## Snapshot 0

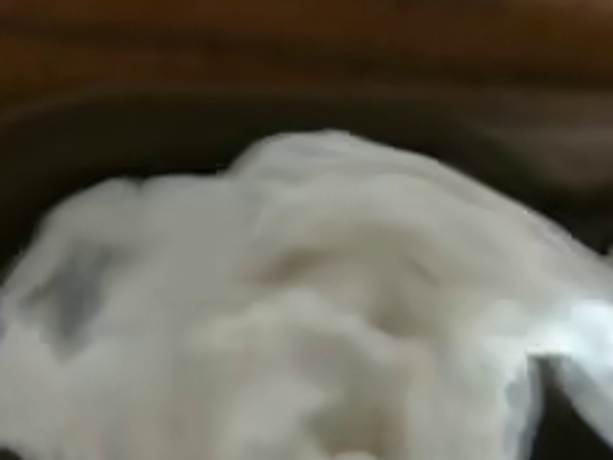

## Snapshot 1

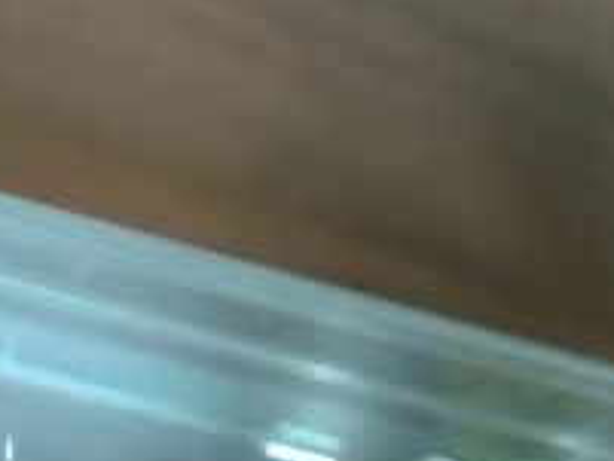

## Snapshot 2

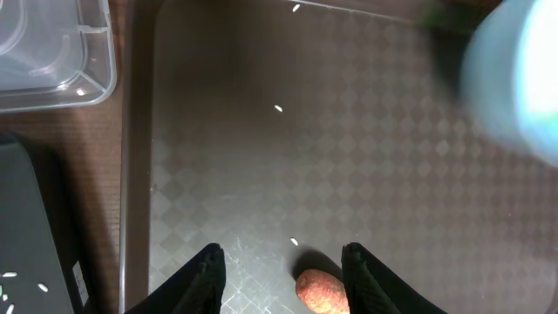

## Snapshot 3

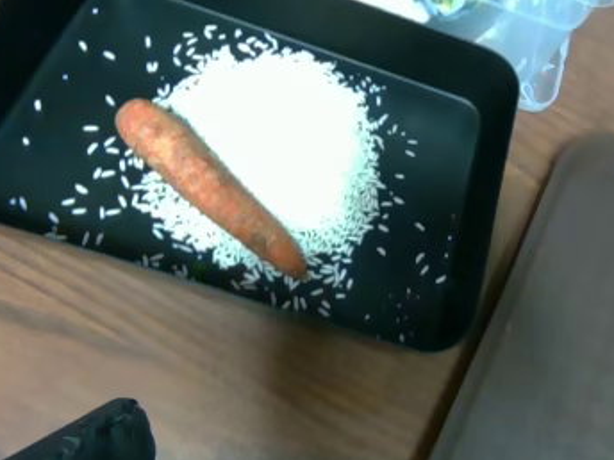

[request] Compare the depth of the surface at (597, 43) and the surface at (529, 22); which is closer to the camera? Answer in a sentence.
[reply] Of the surface at (529, 22) and the surface at (597, 43), the one nearer the lens is the surface at (529, 22).
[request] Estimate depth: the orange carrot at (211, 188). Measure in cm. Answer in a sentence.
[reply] The orange carrot at (211, 188) lies at roughly 30.6 centimeters from the camera.
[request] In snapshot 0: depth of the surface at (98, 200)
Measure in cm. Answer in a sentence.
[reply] The surface at (98, 200) sits 10.1 centimeters from the camera.
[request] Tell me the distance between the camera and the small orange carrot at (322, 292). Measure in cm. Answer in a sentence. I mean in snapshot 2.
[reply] The camera sees the small orange carrot at (322, 292) at a depth of 19.6 centimeters.
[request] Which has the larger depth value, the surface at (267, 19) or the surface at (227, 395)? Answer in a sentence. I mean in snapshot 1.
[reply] From the camera's viewpoint, the farther of the surface at (267, 19) and the surface at (227, 395) is the surface at (267, 19).
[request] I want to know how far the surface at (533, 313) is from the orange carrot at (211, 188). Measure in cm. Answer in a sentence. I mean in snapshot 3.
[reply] The direct distance between the surface at (533, 313) and the orange carrot at (211, 188) works out to 18.6 centimeters.
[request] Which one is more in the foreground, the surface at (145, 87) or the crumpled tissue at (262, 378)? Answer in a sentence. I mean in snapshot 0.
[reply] In the depth comparison of the surface at (145, 87) and the crumpled tissue at (262, 378), the closer one is the crumpled tissue at (262, 378).
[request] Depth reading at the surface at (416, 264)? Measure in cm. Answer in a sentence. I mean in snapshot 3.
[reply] The picture puts the surface at (416, 264) at a depth of 31.8 centimeters.
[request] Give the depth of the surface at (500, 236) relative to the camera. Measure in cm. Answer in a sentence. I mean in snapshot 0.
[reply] The camera depth at the surface at (500, 236) is 9.9 centimeters.
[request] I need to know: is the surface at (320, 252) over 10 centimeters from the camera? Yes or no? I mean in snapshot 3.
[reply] yes
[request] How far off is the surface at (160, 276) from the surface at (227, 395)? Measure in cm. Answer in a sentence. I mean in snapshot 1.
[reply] The 3D distance between the surface at (227, 395) and the surface at (160, 276) comes to 4.1 centimeters.
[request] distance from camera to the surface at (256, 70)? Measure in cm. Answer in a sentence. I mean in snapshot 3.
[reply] The z-distance from the camera to the surface at (256, 70) is 36.1 centimeters.
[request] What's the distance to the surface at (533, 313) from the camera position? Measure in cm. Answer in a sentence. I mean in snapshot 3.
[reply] The surface at (533, 313) is at a depth of 31.1 centimeters.
